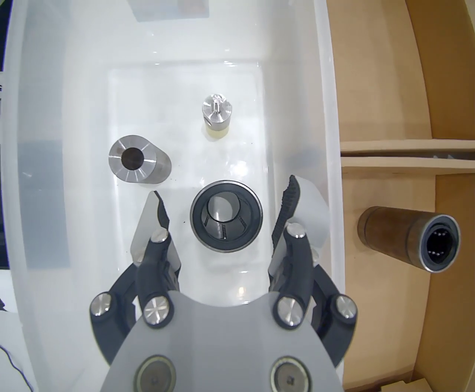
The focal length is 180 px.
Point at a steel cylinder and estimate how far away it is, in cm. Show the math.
Position in the image: (139, 159)
Edges: (138, 182), (141, 136)
Apparent span = sqrt((141 - 138)^2 + (182 - 136)^2) = 46 px
Actual span ≈ 3.7 cm
Depth = focal length * actual span / apparent span = 180 * 3.7 / 46 = 14.5 cm
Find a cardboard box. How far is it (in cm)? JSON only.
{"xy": [382, 92], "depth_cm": 20.6}
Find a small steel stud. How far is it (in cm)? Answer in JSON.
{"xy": [218, 111], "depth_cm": 14.6}
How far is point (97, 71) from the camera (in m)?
0.179
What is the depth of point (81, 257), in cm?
18.3
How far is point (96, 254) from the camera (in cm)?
18.5
